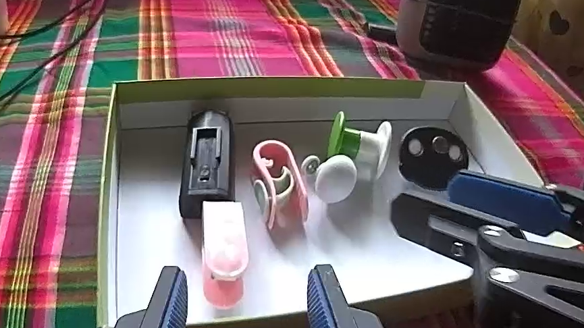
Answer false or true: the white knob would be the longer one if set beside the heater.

False

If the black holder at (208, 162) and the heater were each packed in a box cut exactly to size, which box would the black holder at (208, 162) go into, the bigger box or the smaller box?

The smaller box

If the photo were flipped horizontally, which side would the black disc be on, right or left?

Left

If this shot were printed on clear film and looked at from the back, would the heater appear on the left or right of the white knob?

Left

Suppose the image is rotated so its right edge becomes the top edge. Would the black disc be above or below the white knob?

Above

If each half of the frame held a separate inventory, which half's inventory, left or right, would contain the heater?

Right

